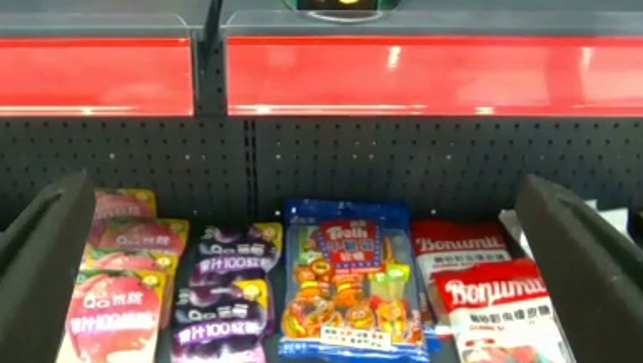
<question>Work out which of the surface at (622, 104) and the surface at (461, 141) is closer to the camera.</question>
<answer>surface at (622, 104)</answer>
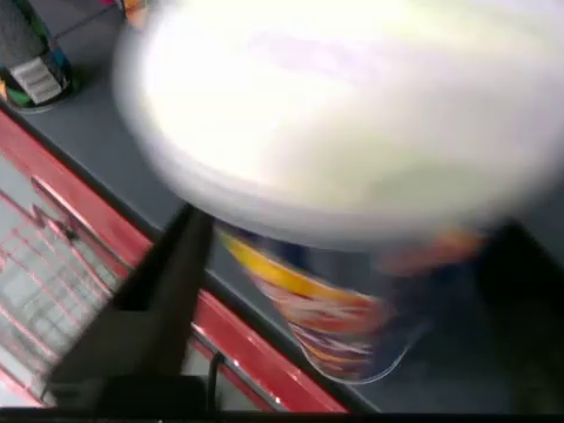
<question>Work out which of the surface at (79, 309) and the surface at (266, 310) is closer to the camera.</question>
<answer>surface at (266, 310)</answer>
